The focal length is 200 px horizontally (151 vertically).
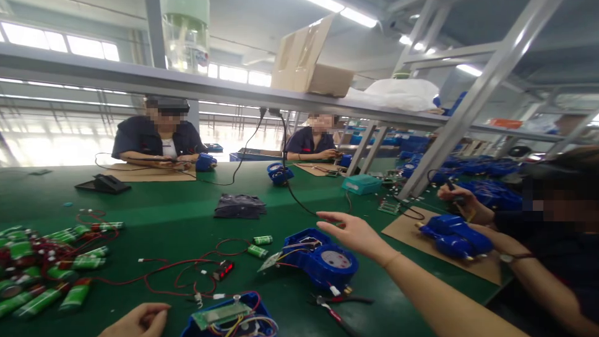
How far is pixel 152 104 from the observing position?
952 mm

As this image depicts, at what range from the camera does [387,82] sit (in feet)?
2.369

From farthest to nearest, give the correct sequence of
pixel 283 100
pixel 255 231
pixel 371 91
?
pixel 371 91 > pixel 255 231 > pixel 283 100

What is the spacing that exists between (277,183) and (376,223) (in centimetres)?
45.9

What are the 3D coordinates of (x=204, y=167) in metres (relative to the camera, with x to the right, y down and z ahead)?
(-0.514, -0.007, 0.998)

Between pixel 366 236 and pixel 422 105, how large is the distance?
1.683 ft

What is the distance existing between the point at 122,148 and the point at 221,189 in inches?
23.68

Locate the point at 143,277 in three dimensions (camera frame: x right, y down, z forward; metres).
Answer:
(-0.300, 0.277, 0.309)

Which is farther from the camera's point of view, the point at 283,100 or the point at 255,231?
the point at 255,231

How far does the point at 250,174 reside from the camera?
93.6 centimetres

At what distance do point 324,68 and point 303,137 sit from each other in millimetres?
1138

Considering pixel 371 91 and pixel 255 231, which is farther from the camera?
pixel 371 91

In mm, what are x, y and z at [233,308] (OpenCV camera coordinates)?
(-83, 237, 218)

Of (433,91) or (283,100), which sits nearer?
(283,100)

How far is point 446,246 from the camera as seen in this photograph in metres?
0.602

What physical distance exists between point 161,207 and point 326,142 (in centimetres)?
145.3

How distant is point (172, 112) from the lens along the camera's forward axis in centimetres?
96.3

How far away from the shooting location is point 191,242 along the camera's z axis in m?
0.433

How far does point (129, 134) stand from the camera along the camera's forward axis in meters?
0.903

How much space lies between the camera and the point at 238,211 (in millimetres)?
603

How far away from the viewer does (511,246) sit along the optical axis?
23.37 inches

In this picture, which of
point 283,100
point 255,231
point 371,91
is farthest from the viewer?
point 371,91

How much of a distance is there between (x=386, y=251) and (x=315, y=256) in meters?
0.124
